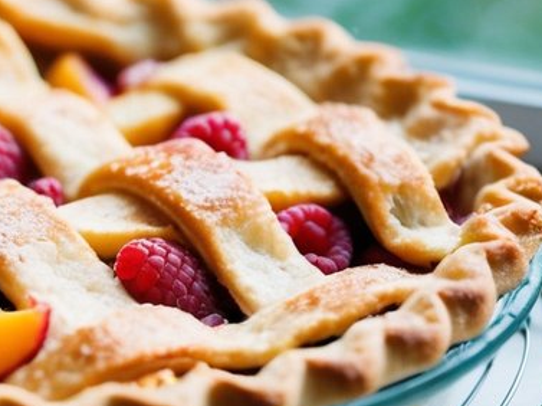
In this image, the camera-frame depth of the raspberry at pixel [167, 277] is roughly 57.4cm.
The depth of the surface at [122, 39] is 70.4cm.
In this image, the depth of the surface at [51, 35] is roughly 70.5cm.
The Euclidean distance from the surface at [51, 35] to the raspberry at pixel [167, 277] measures 14.1cm.
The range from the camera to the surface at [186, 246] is 59.1cm.
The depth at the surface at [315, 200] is 61.4cm.
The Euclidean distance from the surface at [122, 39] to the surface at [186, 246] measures 12.1cm.
